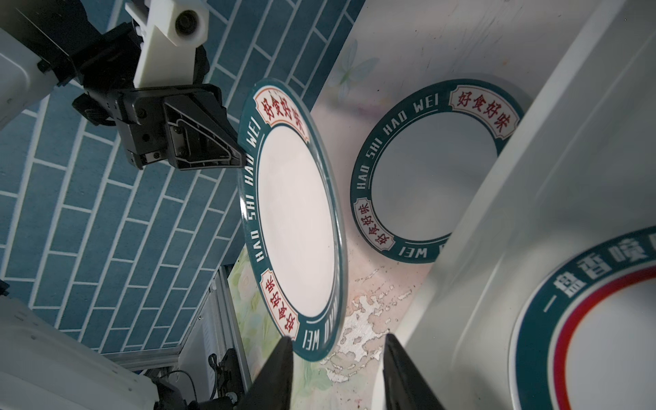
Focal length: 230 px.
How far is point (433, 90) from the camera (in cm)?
24.8
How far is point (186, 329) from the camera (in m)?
0.64
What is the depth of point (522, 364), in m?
0.14
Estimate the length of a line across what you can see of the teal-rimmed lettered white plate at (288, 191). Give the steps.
Physical size ~ 16.2 cm
Edges: (272, 79), (312, 360)
Size in the image = sqrt((312 - 272)**2 + (360 - 79)**2) = 284 px
